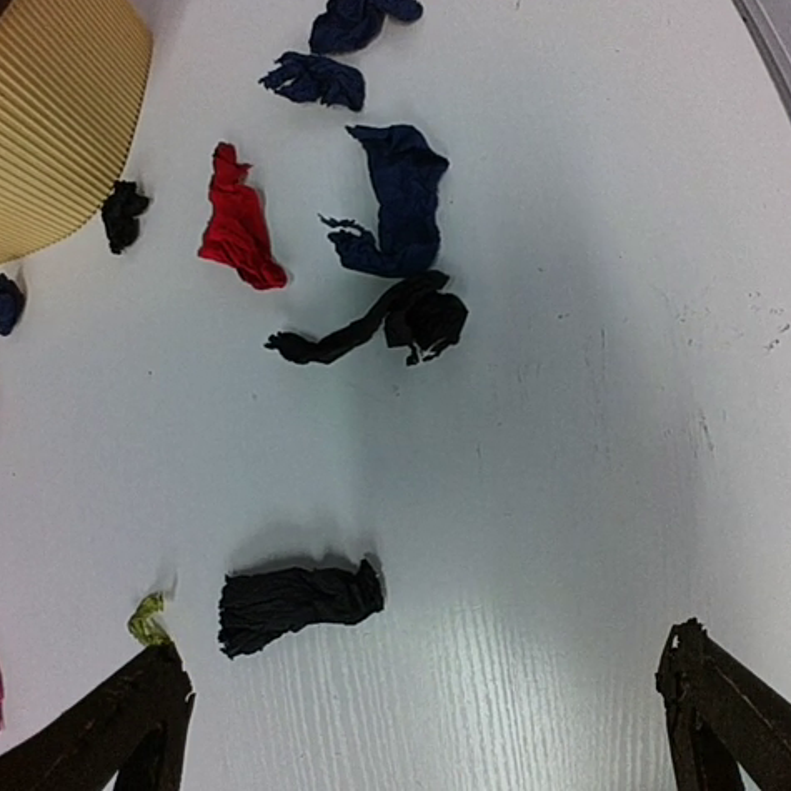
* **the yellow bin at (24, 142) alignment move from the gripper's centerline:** left: 210 mm, then up: 104 mm
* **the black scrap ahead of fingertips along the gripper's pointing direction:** 110 mm
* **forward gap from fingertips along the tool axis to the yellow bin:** 206 mm
